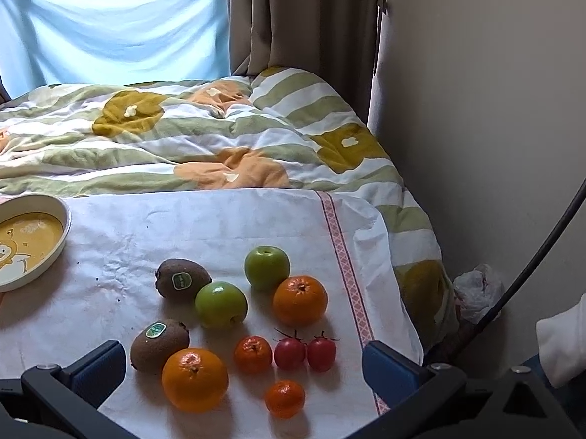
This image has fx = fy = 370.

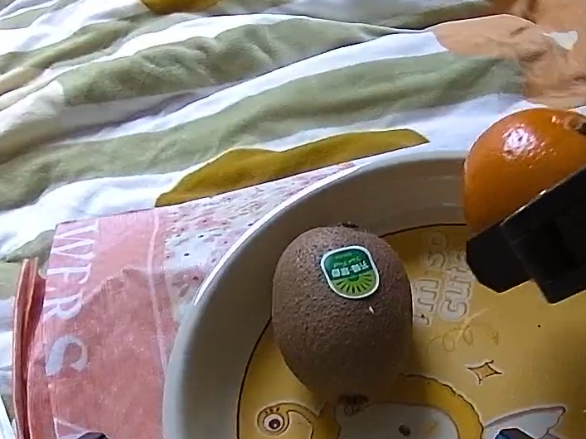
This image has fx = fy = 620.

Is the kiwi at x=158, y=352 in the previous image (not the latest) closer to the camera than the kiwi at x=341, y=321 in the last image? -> nope
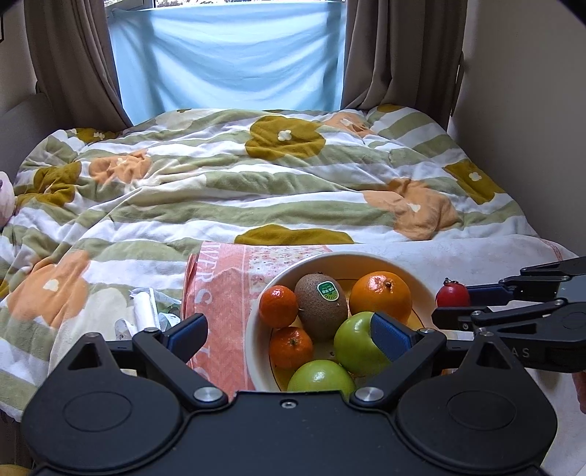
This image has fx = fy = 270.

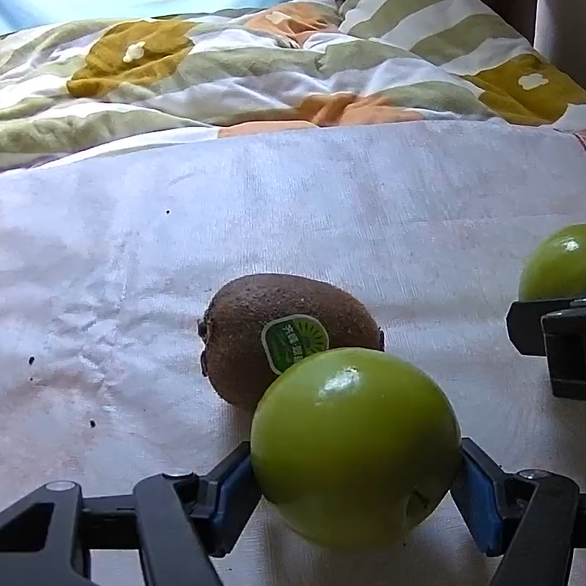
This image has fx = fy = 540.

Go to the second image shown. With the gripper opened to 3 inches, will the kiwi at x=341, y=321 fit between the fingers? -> yep
